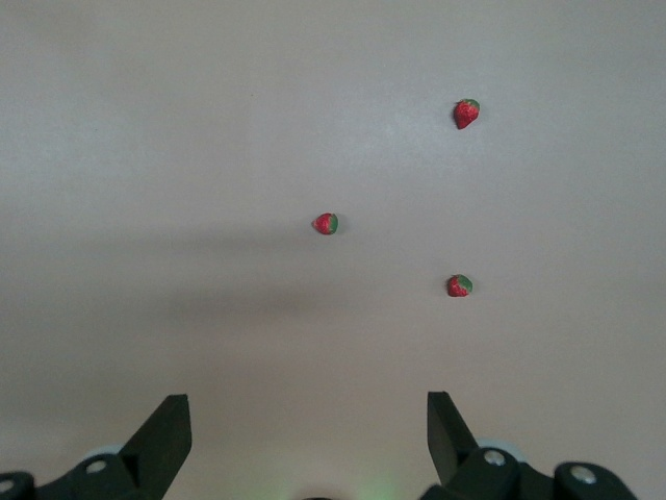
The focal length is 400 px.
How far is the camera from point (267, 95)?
0.57 meters

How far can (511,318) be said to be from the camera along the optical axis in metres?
0.62

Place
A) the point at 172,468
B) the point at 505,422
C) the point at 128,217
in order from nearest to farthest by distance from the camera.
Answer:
1. the point at 172,468
2. the point at 128,217
3. the point at 505,422

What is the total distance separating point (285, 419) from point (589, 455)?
513mm

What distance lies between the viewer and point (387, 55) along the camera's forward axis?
55.2cm

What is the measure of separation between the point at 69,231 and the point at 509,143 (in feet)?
2.22

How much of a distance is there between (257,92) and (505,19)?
0.35 meters

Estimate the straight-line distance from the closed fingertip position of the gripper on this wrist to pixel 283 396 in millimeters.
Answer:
542

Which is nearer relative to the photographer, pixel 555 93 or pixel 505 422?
pixel 555 93

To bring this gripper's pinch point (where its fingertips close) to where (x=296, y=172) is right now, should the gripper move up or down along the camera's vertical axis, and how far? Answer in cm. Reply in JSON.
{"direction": "up", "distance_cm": 17.6}

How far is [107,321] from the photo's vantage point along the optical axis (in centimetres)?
65.2

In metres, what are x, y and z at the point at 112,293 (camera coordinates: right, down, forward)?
(-0.357, 0.067, 0.641)

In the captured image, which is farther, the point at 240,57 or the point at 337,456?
the point at 337,456

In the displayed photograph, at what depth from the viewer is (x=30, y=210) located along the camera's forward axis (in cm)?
61.6

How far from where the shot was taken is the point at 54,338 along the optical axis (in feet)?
2.17

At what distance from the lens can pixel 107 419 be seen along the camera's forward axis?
27.14 inches

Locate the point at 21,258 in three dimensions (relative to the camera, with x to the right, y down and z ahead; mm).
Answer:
(-500, 12, 634)

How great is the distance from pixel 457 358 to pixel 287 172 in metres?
0.39

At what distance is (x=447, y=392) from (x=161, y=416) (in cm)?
60.5

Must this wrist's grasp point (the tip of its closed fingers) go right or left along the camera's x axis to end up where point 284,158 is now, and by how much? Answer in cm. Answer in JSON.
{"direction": "left", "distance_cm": 6.3}

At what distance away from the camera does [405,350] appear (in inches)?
25.33

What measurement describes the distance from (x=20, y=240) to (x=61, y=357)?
20.4 centimetres

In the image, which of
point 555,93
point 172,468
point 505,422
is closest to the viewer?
point 172,468

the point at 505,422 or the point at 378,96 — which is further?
the point at 505,422

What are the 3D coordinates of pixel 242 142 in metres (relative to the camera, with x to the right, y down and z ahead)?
(-0.134, -0.159, 0.583)

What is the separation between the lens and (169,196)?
0.60 meters

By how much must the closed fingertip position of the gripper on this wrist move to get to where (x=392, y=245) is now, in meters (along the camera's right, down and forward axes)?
(0.097, -0.069, 0.445)
